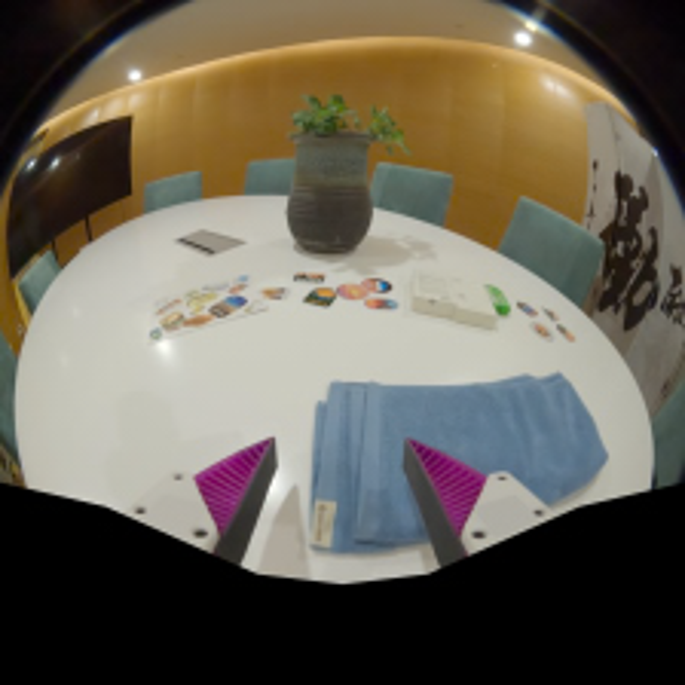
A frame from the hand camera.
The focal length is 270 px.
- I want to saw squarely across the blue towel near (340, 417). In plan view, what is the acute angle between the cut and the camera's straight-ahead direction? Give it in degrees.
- Approximately 87 deg
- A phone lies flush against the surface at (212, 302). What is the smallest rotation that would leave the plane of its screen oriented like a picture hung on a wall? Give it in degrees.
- Approximately 90 deg
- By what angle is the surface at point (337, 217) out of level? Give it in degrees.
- Approximately 86 deg
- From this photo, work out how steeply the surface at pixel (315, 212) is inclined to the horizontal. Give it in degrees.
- Approximately 84 deg
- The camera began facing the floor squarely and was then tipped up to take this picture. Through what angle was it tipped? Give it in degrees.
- Approximately 50 deg
